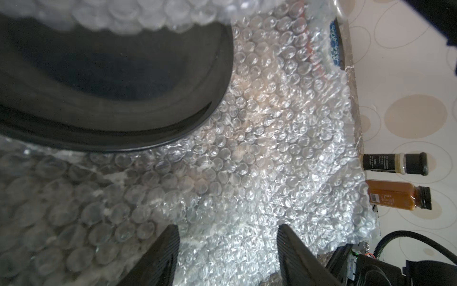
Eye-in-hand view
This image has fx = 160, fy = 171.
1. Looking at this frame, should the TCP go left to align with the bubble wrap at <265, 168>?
no
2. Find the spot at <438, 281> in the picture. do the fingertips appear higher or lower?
higher
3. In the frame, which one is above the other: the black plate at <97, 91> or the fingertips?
the black plate at <97, 91>
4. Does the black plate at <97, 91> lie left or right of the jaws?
left
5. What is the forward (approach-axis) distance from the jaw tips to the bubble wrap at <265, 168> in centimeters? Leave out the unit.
7.2
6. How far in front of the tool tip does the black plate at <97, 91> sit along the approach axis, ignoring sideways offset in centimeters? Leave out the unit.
2.2
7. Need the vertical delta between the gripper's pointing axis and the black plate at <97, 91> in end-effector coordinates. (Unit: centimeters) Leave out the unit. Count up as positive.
7.3
